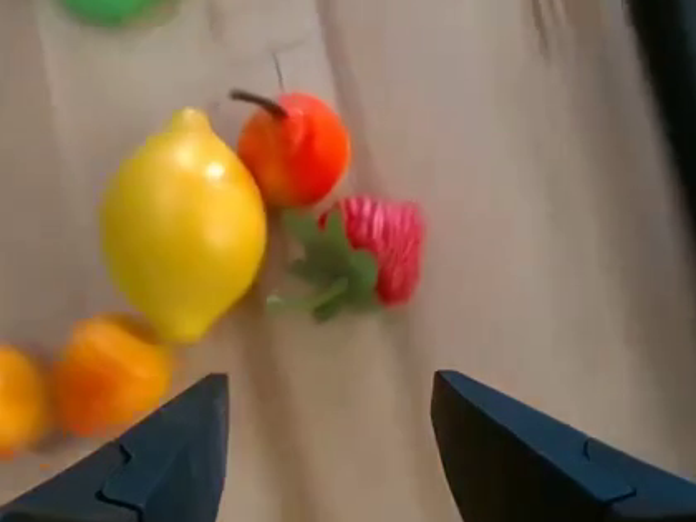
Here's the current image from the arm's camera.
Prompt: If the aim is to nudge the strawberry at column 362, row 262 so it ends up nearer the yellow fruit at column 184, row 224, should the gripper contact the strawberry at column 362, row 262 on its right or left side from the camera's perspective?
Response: Right.

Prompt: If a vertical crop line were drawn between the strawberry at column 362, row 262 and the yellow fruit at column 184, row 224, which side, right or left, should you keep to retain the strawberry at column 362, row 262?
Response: Right.

